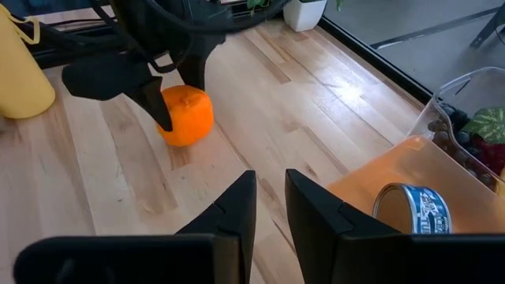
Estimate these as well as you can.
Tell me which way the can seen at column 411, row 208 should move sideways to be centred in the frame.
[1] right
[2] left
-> 2
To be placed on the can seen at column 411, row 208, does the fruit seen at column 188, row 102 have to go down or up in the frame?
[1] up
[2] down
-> 2
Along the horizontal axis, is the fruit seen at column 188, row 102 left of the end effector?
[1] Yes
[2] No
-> 1
